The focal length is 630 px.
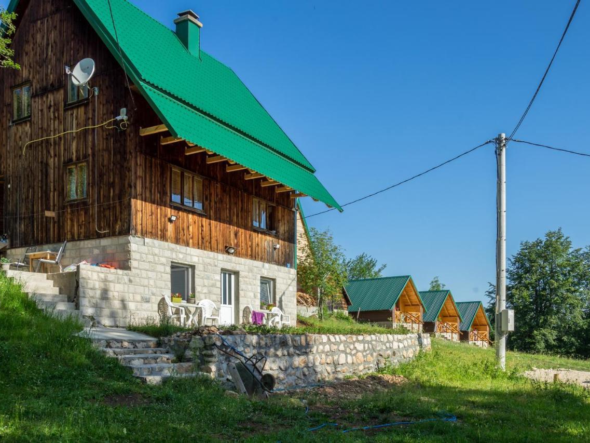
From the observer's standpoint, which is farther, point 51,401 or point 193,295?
point 193,295

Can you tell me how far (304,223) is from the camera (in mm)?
32072

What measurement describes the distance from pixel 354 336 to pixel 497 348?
4241 mm

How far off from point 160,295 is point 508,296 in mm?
41066

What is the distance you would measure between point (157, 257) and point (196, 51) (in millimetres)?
8824

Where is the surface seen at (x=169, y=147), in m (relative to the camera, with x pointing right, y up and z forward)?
(-3.50, 2.07, 17.52)

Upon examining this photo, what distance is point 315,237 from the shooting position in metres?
33.3

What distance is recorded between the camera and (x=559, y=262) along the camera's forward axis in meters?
50.8

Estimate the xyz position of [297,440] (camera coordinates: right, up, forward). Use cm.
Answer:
(3, -262, 752)

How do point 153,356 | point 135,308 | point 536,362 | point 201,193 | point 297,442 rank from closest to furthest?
point 297,442 → point 153,356 → point 135,308 → point 201,193 → point 536,362

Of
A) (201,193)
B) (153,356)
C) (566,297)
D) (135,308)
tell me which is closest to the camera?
(153,356)

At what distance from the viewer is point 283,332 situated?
48.1 ft

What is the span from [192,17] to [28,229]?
9.21 m

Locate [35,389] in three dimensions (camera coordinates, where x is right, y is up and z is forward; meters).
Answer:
(-3.45, -2.23, 8.31)

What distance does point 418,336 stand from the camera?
69.7ft

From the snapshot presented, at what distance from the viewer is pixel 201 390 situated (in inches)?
388

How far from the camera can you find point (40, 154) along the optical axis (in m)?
18.0

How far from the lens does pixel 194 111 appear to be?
17.4 metres

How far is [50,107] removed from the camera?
1807 centimetres

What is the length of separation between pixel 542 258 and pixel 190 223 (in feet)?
134

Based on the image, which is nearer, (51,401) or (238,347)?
(51,401)

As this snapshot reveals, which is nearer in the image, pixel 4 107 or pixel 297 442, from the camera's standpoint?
pixel 297 442

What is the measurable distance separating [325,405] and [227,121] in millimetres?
10324
